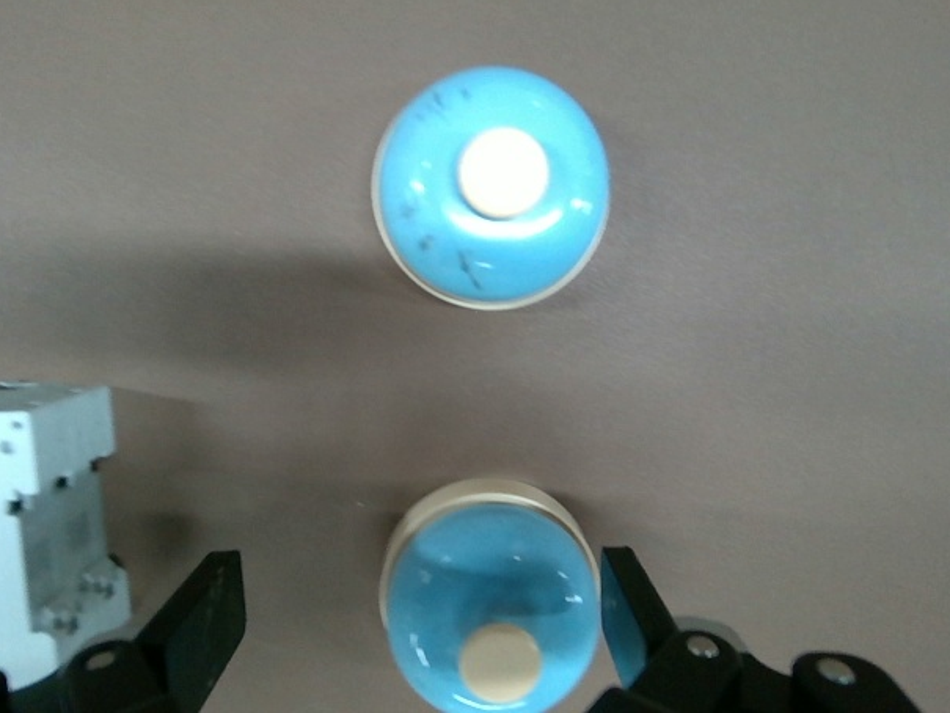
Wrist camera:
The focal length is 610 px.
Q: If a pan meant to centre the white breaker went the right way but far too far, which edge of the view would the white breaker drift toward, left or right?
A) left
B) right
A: B)
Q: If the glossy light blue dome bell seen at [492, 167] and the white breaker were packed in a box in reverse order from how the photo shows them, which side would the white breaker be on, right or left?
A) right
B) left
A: A)
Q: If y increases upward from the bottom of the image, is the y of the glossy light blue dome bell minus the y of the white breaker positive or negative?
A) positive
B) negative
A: A)
